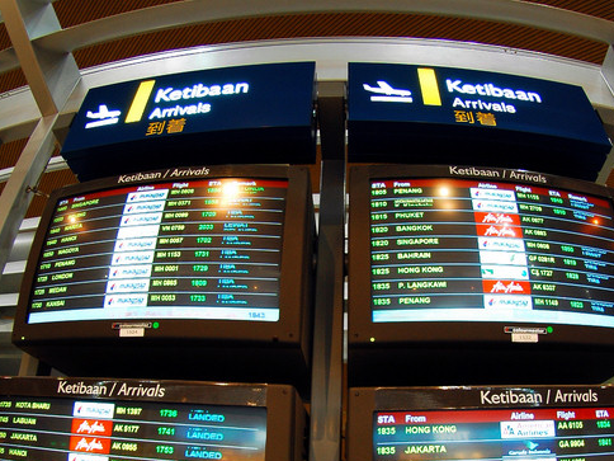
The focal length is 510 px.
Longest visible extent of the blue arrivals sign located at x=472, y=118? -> Approximately 0.84 m
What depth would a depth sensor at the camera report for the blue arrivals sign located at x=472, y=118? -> Approximately 1.59 m
